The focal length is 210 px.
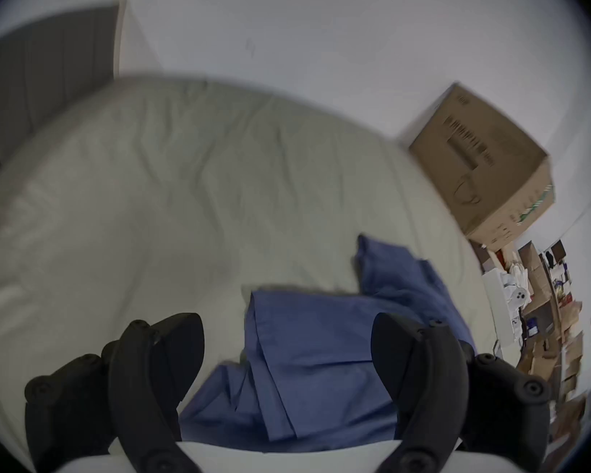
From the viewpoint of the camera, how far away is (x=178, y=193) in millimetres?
265

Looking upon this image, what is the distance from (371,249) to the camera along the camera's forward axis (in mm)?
320

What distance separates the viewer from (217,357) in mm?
177

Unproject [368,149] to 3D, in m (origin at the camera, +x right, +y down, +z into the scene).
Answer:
(0.257, -0.299, 0.645)

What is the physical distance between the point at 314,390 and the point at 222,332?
0.388 feet

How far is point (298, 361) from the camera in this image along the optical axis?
19.6 centimetres

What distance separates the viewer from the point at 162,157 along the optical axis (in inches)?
11.40

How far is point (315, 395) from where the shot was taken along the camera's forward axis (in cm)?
18.1

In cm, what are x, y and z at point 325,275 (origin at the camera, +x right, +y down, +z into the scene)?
(4.2, 5.6, 28.6)

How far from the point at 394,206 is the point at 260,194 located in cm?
34.6

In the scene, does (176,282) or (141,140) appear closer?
(176,282)

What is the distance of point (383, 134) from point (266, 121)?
2.288 feet

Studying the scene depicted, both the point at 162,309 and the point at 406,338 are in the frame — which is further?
the point at 162,309

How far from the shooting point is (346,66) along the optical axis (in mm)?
629

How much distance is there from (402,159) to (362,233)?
60.2cm

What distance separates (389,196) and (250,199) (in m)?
0.372

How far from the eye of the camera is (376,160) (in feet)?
2.014

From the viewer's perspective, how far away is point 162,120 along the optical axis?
0.345m

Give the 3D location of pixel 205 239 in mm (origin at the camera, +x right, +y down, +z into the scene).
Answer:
(-114, 5, 245)

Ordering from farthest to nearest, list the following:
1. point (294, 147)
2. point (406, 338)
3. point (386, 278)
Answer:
point (294, 147), point (386, 278), point (406, 338)

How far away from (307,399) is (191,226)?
0.818 ft

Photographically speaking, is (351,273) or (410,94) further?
(410,94)

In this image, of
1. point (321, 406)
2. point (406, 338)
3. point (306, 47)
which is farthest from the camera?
point (306, 47)
